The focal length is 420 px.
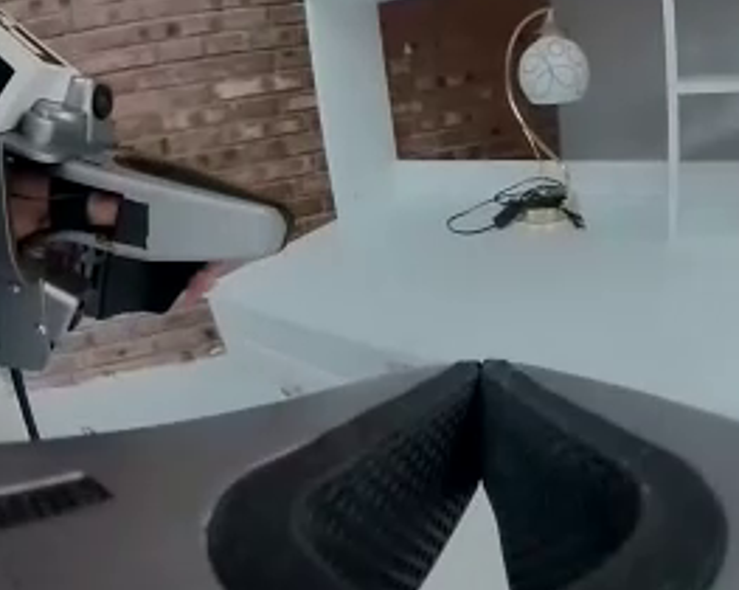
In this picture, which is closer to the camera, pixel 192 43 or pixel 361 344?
pixel 361 344

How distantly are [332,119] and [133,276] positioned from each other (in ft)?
2.64

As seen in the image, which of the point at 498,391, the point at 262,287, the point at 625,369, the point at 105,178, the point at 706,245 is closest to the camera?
the point at 498,391

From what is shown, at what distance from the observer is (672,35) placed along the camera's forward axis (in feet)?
1.37

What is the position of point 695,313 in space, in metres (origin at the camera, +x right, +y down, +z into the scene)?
(0.379, 0.047, 0.426)

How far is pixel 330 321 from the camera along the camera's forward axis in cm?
62.9

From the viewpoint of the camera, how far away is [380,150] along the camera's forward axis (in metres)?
1.07

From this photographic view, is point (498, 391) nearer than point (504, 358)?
Yes

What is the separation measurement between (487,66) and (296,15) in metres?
0.62

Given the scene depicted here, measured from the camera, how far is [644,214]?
0.68m

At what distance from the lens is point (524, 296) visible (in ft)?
1.86

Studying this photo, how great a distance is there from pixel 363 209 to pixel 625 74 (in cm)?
91.3

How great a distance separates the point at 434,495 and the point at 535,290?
20.62 inches

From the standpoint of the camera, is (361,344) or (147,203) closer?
(147,203)

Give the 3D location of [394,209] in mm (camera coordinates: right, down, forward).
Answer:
(57, -202, 1014)

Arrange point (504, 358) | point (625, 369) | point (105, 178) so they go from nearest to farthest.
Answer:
point (105, 178)
point (625, 369)
point (504, 358)

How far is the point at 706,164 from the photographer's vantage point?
25.27 inches

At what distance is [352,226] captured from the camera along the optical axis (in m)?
0.96

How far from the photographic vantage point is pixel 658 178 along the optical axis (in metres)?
0.72

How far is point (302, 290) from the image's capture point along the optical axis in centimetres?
73.4

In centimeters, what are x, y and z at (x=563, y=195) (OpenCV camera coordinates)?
(39.5, -19.1, 79.5)

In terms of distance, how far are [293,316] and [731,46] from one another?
1.00 meters

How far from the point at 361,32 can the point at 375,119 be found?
0.738 ft
